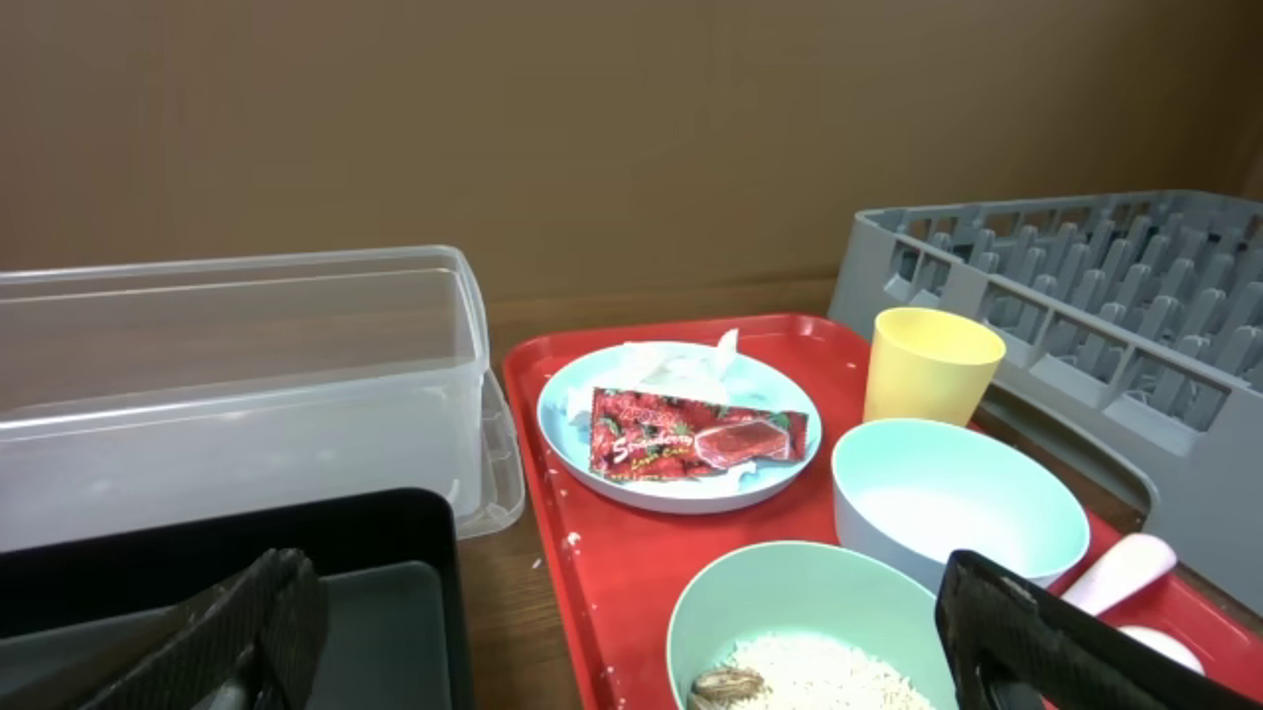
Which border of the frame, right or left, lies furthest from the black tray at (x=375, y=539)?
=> Right
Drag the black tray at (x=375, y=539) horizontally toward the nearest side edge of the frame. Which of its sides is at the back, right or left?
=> Right
